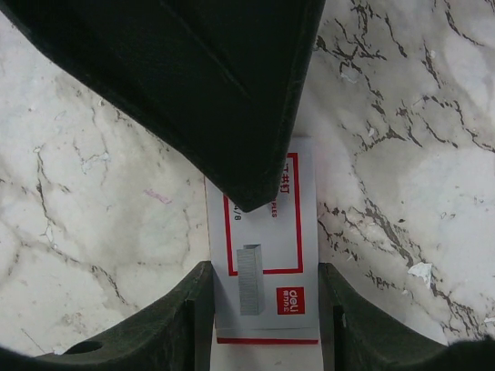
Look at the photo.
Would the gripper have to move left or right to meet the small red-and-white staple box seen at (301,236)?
right
